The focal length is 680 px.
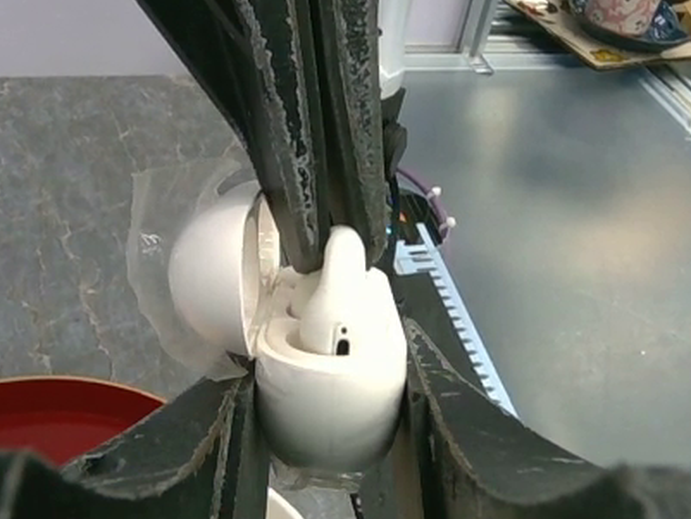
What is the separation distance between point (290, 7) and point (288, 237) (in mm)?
38

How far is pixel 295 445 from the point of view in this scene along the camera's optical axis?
8.2 centimetres

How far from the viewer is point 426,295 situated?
542 millimetres

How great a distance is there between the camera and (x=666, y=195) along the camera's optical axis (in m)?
0.691

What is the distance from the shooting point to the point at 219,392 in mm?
100

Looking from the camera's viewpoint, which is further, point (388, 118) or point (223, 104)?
point (388, 118)

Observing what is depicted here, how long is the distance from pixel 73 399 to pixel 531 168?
0.486 meters

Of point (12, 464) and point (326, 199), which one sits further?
point (326, 199)

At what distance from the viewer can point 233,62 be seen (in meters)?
0.127

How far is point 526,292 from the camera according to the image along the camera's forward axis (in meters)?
0.561

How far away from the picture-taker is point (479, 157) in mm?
691

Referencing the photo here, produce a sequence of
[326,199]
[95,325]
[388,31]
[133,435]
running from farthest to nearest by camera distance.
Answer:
[95,325], [388,31], [326,199], [133,435]

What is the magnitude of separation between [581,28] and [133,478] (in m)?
0.982

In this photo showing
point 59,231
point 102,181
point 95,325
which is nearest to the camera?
point 95,325

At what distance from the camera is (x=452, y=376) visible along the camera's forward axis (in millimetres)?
105

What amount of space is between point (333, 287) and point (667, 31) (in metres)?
0.950

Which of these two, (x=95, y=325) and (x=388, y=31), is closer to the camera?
(x=388, y=31)

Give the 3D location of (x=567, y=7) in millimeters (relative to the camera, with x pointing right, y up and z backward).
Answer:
(316, 359, -954)

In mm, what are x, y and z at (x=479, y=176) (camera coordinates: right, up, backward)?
(132, 82, -666)

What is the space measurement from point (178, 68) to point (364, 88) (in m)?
0.705

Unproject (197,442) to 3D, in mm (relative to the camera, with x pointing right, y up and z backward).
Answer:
(-18, -22, -80)

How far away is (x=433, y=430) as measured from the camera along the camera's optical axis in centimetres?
8.8
